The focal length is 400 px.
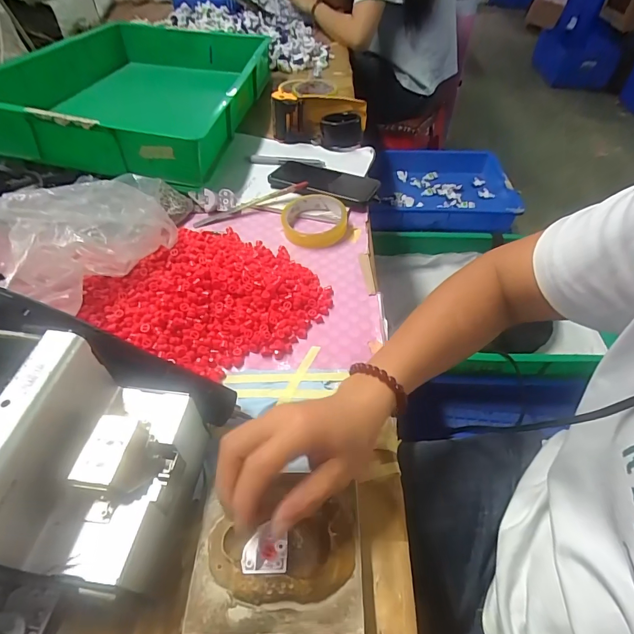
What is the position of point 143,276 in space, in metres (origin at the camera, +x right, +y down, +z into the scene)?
(-0.204, -0.047, 0.472)

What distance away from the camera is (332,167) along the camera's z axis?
2.234 ft

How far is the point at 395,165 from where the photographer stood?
1.43 metres

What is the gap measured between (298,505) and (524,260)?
271mm

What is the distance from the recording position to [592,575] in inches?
10.64

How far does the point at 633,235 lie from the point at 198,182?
0.57 meters

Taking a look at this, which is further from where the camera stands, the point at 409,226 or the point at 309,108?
the point at 409,226

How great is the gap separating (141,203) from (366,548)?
43.1 centimetres

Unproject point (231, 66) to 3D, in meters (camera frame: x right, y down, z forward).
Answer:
(-0.263, -0.770, 1.246)

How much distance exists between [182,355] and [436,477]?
28.1 cm

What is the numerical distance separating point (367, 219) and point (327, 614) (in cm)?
48.1

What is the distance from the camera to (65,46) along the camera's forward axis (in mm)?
961

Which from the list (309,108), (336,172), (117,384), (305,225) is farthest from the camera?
(309,108)

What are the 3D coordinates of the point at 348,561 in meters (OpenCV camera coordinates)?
(0.022, 0.168, 0.268)

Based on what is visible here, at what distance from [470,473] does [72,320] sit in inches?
15.13

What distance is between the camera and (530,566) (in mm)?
319

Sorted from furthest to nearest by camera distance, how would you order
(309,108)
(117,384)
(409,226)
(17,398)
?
(409,226) → (309,108) → (117,384) → (17,398)

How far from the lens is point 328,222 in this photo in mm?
581

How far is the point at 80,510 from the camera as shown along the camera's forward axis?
0.798ft

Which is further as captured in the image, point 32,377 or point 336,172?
point 336,172

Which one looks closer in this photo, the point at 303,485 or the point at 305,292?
the point at 303,485

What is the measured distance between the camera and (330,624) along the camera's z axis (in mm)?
246

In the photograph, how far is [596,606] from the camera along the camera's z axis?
10.23 inches
